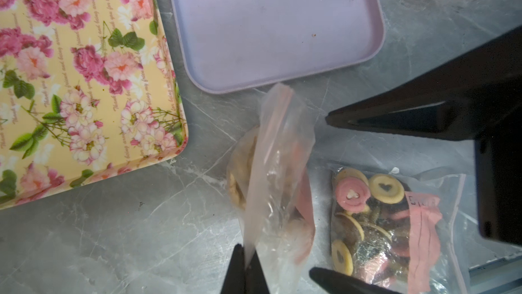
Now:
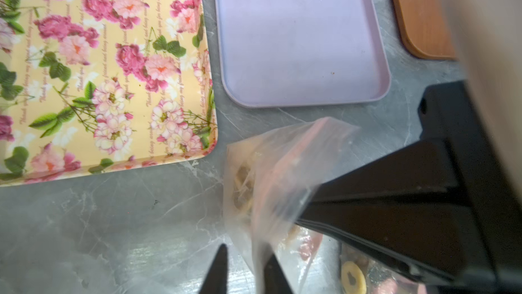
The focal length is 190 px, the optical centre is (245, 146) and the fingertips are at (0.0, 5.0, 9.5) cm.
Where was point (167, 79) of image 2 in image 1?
[130, 78]
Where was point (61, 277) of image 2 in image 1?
[70, 278]
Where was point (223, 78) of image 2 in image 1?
[187, 66]
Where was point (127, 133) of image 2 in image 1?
[101, 142]
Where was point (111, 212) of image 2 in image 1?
[101, 218]
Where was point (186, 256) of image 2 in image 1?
[177, 249]
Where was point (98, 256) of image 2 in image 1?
[98, 258]
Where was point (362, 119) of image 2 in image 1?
[353, 84]
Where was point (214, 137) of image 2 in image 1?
[185, 133]
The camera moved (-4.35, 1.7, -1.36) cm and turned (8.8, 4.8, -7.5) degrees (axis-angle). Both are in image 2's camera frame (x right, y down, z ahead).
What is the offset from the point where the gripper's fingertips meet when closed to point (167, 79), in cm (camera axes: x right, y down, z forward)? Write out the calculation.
Same point in image 1: (130, 78)
Lens distortion: small
Without the rotation = (130, 78) rotated by (-8.8, -4.8, 7.5) degrees = (122, 91)
Shift in x = 122 - 167 = -45 px
Pixels from centre = 122 - 245 = -123 px
Depth = (focal length * move right - pixels from centre * move ahead) / shift = (190 * (-4.35) - (-123) * (-1.36)) / (-45) = (-826.5 - 167.28) / (-45) = -993.78 / (-45) = 22.1 cm
Right of the camera: about -9.1 cm
Down from the camera: about -7.3 cm
Offset = (right, down, depth) - fingertips = (-9.1, -7.3, 22.1) - (0.0, 5.0, 9.5) = (-9.1, -12.3, 12.6) cm
Between the fingers? no
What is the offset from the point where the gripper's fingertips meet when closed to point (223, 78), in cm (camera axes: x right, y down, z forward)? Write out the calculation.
Same point in image 1: (187, 66)
Lens distortion: small
Without the rotation = (187, 66) rotated by (-8.8, -4.8, 7.5) degrees = (182, 89)
Shift in x = 182 - 223 = -41 px
Pixels from centre = 182 - 245 = -63 px
Depth = (focal length * move right - pixels from centre * move ahead) / shift = (190 * (-4.35) - (-63) * (-1.36)) / (-41) = (-826.5 - 85.68) / (-41) = -912.18 / (-41) = 22.2 cm
Right of the camera: about -2.6 cm
Down from the camera: about -7.5 cm
Offset = (right, down, depth) - fingertips = (-2.6, -7.5, 22.2) - (0.0, 5.0, 9.5) = (-2.6, -12.5, 12.7) cm
Between the fingers? no
